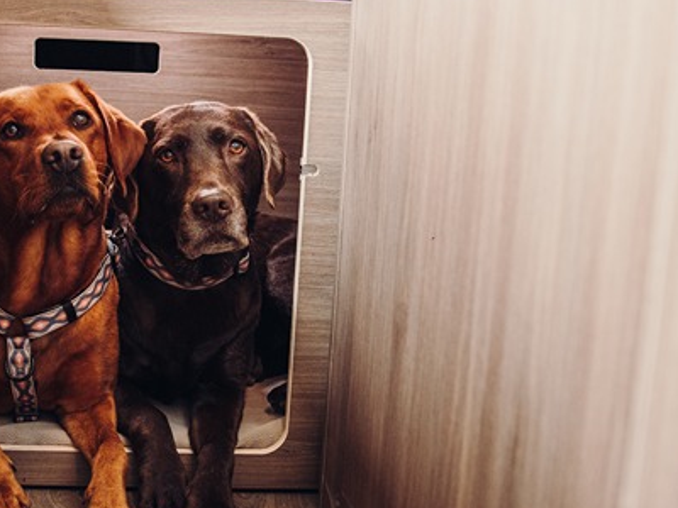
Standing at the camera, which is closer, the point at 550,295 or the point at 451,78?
the point at 550,295

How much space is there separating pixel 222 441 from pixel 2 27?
856mm

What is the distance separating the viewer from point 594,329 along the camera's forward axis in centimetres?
104

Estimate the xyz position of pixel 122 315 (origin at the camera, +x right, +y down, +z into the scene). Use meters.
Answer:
(-0.42, 0.12, 2.14)

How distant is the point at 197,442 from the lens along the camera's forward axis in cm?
204

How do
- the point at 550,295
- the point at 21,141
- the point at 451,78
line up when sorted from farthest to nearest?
the point at 21,141 > the point at 451,78 > the point at 550,295

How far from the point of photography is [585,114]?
1072 mm

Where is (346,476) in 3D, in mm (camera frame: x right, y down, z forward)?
(10, 365, 1843)

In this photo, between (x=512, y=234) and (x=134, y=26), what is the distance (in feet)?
3.14

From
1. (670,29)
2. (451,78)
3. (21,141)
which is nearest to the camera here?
(670,29)

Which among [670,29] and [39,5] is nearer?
[670,29]

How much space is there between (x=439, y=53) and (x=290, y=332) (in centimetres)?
75

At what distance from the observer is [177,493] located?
1917 mm

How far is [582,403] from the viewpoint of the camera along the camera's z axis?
41.6 inches

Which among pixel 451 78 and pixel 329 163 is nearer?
pixel 451 78

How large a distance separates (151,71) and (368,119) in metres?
0.50

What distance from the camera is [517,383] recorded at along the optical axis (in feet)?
3.92

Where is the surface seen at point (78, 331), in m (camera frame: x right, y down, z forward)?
(-0.47, 0.14, 1.99)

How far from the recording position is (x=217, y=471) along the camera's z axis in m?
1.94

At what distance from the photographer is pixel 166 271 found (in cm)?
211

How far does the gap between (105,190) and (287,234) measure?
444 mm

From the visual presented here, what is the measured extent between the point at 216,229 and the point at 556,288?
1003 mm

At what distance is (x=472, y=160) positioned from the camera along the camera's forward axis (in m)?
1.34
